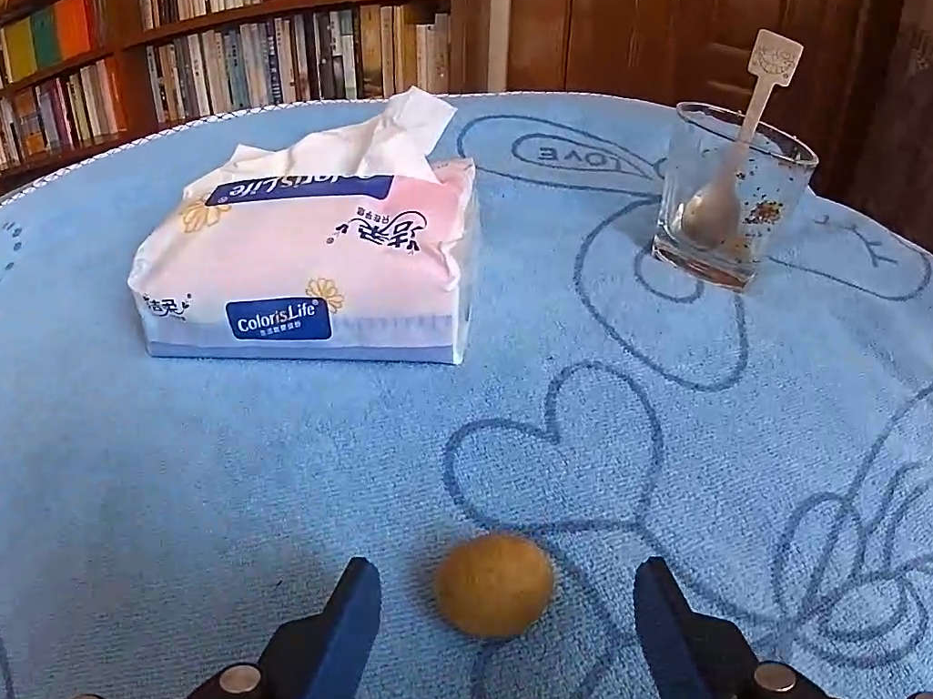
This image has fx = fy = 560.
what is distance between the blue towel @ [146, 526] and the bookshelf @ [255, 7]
117.5 cm

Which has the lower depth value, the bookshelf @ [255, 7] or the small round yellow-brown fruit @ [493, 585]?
the small round yellow-brown fruit

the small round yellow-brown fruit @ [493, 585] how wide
3.0 cm

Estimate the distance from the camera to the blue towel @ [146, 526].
14.5 cm

